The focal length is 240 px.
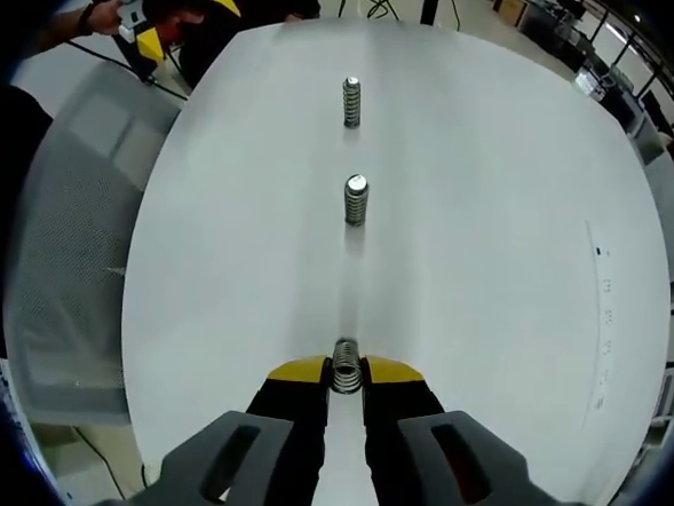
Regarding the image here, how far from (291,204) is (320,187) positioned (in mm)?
30

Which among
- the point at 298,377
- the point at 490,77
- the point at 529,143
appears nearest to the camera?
the point at 298,377

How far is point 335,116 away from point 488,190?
17.5cm

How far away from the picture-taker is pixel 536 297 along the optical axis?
171 mm

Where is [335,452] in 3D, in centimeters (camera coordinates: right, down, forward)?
(-0.2, 16.2, 14.7)

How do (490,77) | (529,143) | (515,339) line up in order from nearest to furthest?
1. (515,339)
2. (529,143)
3. (490,77)

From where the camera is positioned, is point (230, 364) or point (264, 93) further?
point (264, 93)

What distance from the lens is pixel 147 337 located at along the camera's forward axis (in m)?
0.176

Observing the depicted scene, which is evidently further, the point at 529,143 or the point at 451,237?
the point at 529,143

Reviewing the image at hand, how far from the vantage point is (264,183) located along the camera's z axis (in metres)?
0.210

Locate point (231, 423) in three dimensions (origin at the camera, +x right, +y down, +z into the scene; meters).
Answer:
(-0.031, 0.049, 0.052)

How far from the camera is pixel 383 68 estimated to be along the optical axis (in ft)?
0.832

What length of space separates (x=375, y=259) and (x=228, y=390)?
166 mm

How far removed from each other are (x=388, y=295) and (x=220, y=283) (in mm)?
139

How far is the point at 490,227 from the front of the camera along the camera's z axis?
191 mm

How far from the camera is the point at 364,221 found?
0.193m

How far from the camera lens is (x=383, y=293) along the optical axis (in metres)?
0.180

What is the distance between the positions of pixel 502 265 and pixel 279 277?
19.5 centimetres

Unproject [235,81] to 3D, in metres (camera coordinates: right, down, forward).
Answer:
(-0.148, -0.246, 0.261)

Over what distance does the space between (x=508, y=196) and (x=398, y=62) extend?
0.786 ft

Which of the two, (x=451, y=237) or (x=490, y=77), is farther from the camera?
(x=490, y=77)

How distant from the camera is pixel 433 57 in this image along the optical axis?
0.868 ft

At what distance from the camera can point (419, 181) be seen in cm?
20.4
